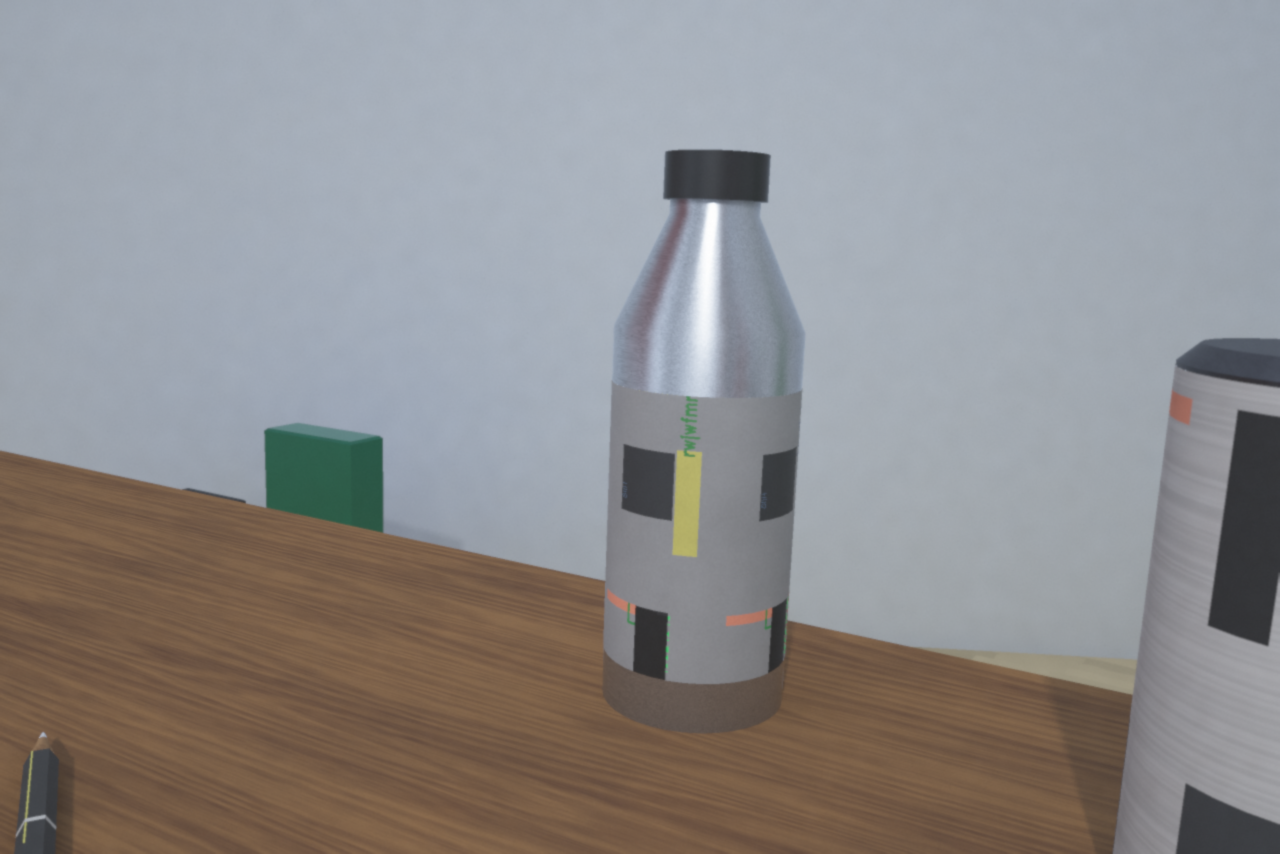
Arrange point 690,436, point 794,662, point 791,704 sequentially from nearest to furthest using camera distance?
point 690,436, point 791,704, point 794,662

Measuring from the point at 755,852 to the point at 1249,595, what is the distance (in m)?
0.120

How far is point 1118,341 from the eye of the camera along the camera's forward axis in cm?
270.8

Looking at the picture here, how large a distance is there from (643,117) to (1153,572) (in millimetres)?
2599

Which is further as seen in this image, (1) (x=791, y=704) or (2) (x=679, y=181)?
(1) (x=791, y=704)

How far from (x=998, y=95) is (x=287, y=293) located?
190.0 centimetres

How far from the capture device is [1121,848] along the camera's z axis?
0.223 m

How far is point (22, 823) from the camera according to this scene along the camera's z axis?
0.233m

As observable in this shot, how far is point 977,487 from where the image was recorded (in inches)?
110.10

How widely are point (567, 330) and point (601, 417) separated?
249mm

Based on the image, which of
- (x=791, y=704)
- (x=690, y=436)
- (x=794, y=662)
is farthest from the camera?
(x=794, y=662)

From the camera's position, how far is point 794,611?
2887mm

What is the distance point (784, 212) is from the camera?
2.701 m

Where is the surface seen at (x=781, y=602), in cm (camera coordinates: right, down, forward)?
(4.1, 5.1, 30.8)

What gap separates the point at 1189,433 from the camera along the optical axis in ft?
0.660

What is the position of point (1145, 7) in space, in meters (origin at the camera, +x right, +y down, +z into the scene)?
(1.229, -1.020, 2.564)

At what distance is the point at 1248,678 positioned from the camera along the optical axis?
19.0cm

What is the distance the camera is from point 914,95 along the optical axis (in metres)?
2.632

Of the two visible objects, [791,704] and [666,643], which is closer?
[666,643]

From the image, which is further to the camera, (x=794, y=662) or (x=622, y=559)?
(x=794, y=662)

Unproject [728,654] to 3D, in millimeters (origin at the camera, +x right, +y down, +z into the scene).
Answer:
(25, 64, 298)

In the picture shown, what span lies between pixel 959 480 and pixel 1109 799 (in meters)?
2.626

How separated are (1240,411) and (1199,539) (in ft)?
0.084
